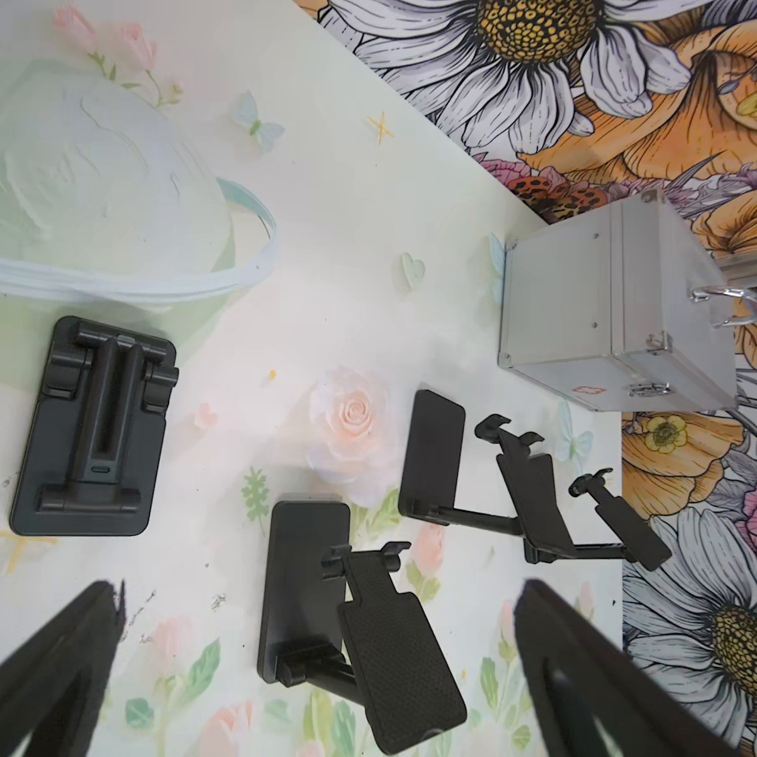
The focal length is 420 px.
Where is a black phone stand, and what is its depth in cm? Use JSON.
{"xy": [395, 676], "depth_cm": 23.5}
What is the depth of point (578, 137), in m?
0.485
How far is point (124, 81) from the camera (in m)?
0.285
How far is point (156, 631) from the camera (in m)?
0.267
